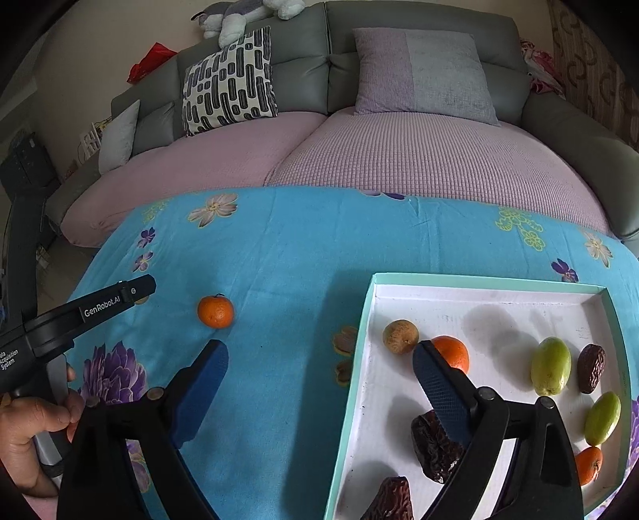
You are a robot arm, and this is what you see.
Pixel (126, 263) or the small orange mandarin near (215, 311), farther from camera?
pixel (126, 263)
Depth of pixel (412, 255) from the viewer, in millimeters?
~231 mm
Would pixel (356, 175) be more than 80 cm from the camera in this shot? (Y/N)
N
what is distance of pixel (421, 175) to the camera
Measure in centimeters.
~32.8 cm
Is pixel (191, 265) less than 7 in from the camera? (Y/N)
N
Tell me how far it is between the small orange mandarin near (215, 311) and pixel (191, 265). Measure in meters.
~0.107 m
